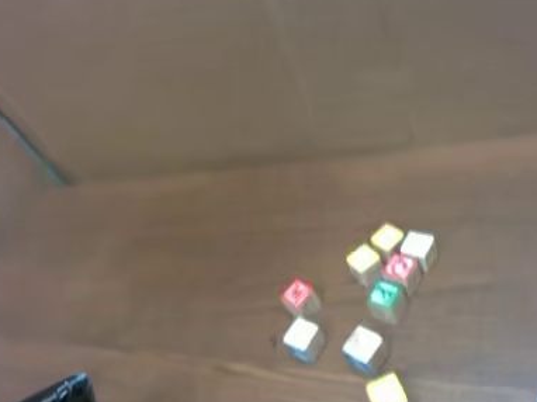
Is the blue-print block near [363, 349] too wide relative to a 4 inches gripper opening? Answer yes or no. No.
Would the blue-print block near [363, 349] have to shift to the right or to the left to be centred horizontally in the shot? left
